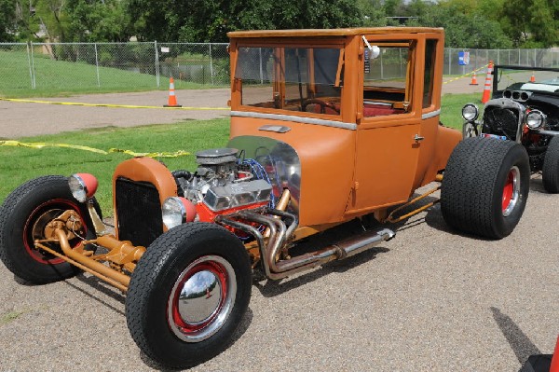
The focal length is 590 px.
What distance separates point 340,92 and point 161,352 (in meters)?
2.34

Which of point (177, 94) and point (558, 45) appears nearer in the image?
point (177, 94)

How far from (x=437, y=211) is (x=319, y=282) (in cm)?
250

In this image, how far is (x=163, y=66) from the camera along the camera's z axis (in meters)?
26.3

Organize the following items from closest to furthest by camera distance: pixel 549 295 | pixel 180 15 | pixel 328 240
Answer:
pixel 549 295 → pixel 328 240 → pixel 180 15

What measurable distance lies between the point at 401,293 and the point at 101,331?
215 cm

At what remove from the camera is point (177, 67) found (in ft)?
86.0

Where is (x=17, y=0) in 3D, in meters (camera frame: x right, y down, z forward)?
(-24.03, -16.99, 53.84)

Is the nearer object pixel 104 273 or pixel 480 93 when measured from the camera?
pixel 104 273

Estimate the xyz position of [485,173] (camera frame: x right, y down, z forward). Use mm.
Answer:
(1869, -110, 5320)

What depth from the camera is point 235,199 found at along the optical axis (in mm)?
4094

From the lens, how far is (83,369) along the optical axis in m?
3.35

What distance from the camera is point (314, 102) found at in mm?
4734

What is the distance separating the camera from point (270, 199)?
4418 millimetres

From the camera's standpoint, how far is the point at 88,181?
169 inches

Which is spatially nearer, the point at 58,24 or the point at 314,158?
the point at 314,158

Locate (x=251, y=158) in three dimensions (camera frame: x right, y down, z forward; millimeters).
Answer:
(-225, -214, 4648)

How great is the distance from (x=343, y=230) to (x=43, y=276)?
2.73 meters

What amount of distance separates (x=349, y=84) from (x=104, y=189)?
367cm

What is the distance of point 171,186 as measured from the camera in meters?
3.93

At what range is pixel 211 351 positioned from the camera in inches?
136

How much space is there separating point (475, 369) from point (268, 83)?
2.74m

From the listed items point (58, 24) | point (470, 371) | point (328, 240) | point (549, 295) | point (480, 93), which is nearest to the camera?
point (470, 371)
